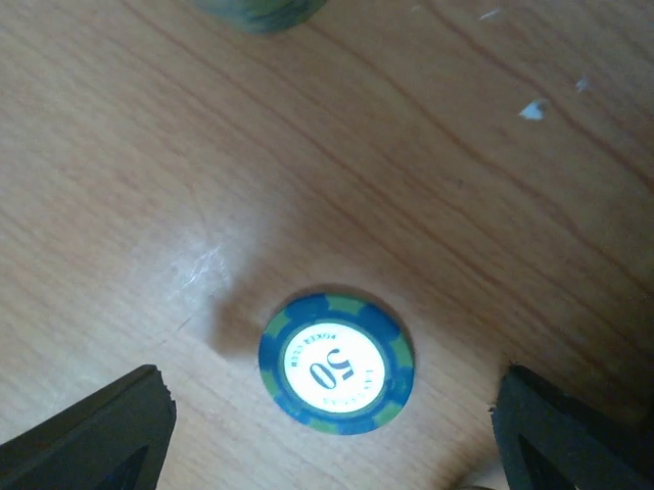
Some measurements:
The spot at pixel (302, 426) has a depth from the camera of 11 cm.
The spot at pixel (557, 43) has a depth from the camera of 8 cm.
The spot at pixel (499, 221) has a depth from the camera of 9 cm.
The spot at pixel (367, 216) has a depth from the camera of 9 cm.
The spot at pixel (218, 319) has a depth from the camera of 11 cm.
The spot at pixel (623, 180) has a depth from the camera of 8 cm.
